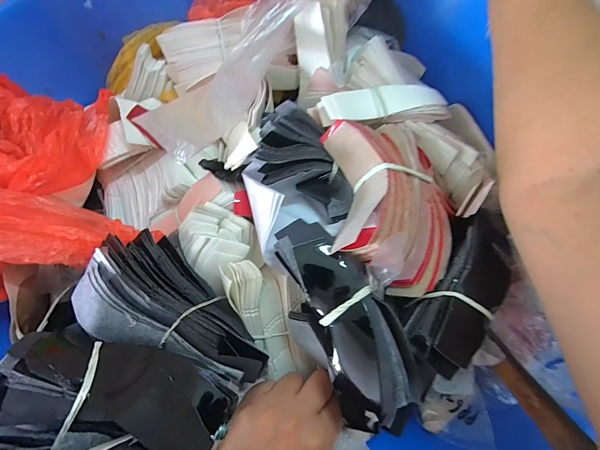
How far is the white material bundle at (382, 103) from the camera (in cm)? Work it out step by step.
Endpoints: (314, 108), (447, 102)
Real span ≈ 13.9 cm
Apparent span = √((447 − 314)² + (108 − 102)²) = 133 px
Focal length ≈ 310 px
Distance = focal length × real span ÷ apparent span = 310 × 13.9 ÷ 133 = 32.4 cm
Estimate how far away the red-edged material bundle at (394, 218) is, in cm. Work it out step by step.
Endpoints: (389, 125), (389, 295)
Real span ≈ 14.9 cm
Apparent span = 295 − 125 = 170 px
Distance = focal length × real span ÷ apparent span = 310 × 14.9 ÷ 170 = 27.2 cm
